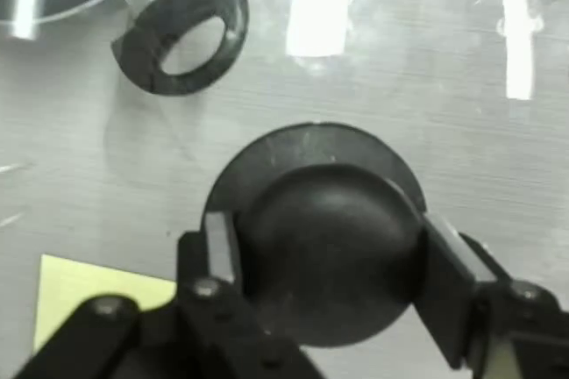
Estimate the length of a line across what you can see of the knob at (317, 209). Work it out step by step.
Real span ≈ 5.8 cm
Endpoints: (279, 129), (376, 334)
Span in pixels = √((376 − 279)² + (334 − 129)²) = 227 px
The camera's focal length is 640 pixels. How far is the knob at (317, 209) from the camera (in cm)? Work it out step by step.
Distance from the camera = focal length × real span ÷ span in pixels = 640 × 5.8 ÷ 227 = 16.4 cm
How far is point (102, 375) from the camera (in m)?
0.10
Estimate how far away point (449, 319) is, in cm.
14.3
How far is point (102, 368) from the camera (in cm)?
10.2
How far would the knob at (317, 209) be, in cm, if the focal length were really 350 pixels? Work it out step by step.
Distance from the camera = focal length × real span ÷ span in pixels = 350 × 5.8 ÷ 227 = 8.9 cm
